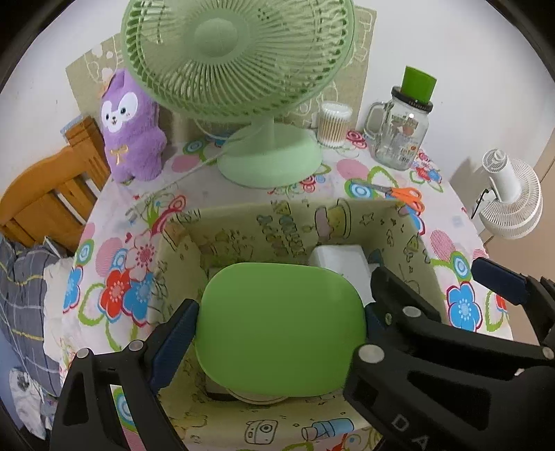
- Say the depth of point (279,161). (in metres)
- ~0.30 metres
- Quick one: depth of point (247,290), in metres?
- ~0.11 metres
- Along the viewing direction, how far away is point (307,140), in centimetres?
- ~33 centimetres
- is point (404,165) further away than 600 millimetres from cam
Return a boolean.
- false
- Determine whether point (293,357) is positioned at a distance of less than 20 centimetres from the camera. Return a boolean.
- true
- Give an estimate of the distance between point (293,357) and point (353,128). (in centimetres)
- ~46 centimetres
